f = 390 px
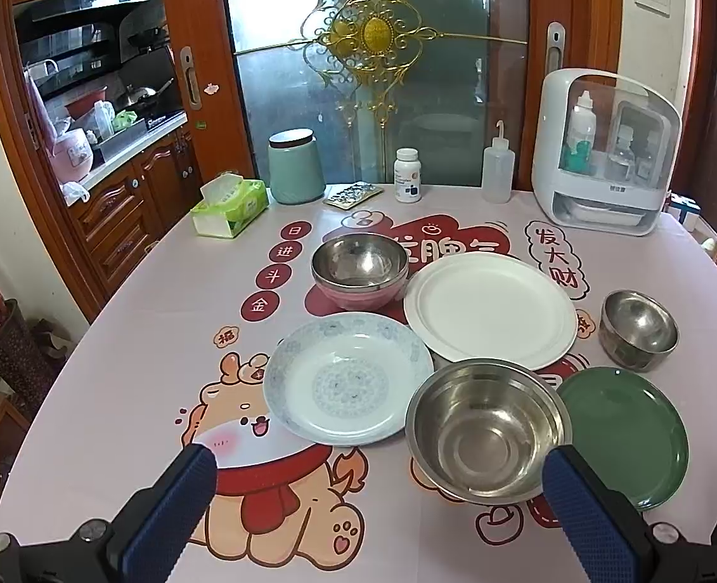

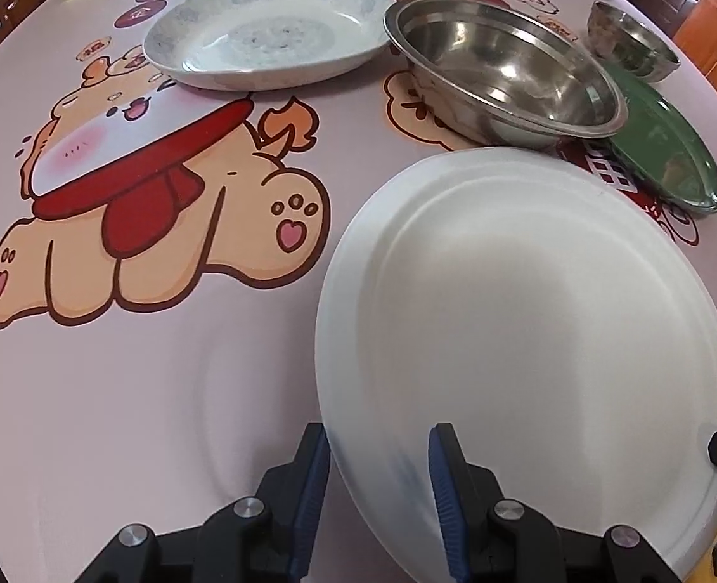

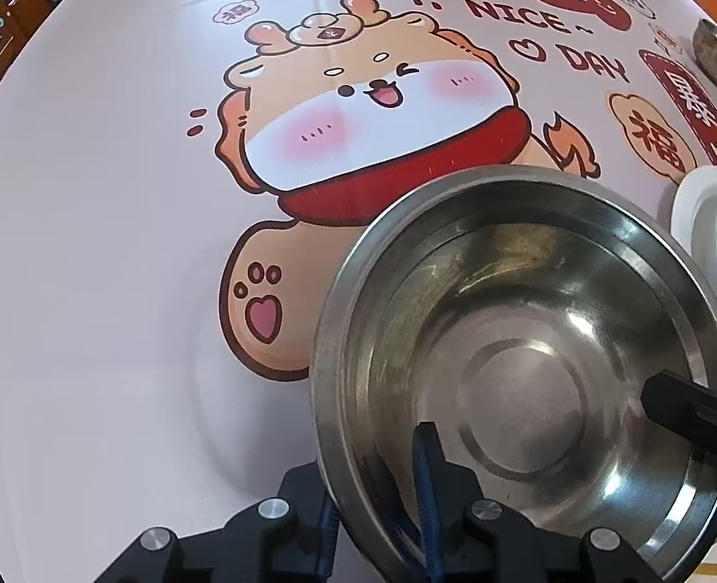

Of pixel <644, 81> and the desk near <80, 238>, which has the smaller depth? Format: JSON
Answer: {"answer": "desk near <80, 238>"}
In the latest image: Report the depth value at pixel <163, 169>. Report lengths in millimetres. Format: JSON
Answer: {"answer_mm": 178}
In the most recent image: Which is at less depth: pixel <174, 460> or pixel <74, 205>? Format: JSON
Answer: {"answer": "pixel <174, 460>"}
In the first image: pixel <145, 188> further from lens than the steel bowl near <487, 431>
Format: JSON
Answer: {"answer": true}
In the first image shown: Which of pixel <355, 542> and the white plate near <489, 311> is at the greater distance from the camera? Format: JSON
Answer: {"answer": "white plate near <489, 311>"}
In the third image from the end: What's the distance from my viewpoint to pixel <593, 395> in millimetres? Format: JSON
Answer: {"answer_mm": 362}
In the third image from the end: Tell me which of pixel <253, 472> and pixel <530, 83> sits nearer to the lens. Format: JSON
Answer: {"answer": "pixel <253, 472>"}
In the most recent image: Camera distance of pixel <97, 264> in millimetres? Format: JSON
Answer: {"answer_mm": 160}
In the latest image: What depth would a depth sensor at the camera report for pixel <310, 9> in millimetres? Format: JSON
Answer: {"answer_mm": 232}
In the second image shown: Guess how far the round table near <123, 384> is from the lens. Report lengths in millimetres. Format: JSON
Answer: {"answer_mm": 138}
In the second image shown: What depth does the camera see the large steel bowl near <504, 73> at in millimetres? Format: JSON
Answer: {"answer_mm": 243}
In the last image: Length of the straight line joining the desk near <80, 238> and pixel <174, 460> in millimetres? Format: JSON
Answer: {"answer_mm": 124}
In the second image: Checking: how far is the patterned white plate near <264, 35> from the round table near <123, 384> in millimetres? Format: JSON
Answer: {"answer_mm": 249}
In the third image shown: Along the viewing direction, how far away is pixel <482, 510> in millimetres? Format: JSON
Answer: {"answer_mm": 70}
